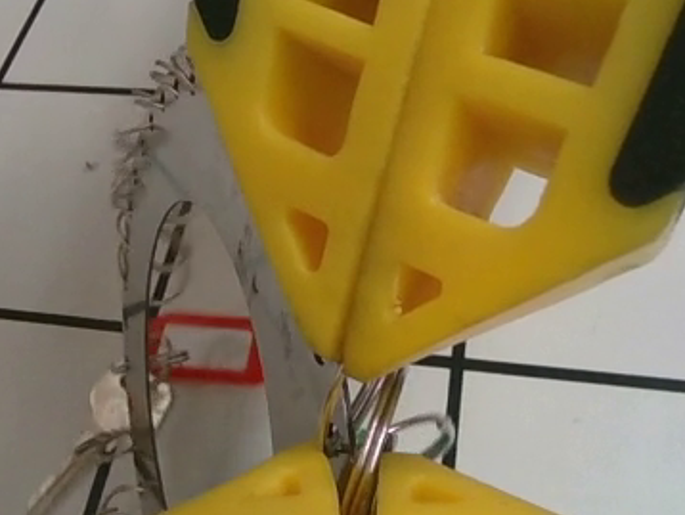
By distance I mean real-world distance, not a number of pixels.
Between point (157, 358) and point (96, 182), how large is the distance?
78 mm

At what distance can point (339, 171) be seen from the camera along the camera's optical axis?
7.3cm

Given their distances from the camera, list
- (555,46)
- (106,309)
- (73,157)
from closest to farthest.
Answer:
(555,46)
(106,309)
(73,157)

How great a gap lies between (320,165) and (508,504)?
3.9 centimetres

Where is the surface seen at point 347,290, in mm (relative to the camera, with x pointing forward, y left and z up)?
(77, -1, -3)

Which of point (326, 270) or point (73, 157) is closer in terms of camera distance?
point (326, 270)

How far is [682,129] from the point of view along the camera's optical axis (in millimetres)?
58

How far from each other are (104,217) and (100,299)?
0.03m

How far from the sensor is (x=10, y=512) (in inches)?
8.82

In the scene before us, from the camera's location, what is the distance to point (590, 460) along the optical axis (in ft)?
0.69

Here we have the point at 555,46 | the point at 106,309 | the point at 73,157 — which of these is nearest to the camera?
the point at 555,46

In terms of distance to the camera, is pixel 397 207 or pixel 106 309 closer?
pixel 397 207

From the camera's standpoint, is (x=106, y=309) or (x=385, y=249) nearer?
(x=385, y=249)

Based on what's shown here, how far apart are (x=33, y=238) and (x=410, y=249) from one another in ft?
0.76

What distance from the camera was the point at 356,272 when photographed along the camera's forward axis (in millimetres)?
76

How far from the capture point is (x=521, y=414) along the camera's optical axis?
0.22 m

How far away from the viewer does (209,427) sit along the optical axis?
0.23m

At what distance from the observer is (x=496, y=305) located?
69mm

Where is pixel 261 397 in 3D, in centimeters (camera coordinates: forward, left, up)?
(23.3, 2.5, -4.2)

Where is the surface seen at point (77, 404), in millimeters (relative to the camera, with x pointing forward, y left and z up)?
(238, 82, -45)

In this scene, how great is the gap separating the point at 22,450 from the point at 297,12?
0.20 metres

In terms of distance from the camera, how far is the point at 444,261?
0.07 metres

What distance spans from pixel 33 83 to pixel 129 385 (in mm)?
149
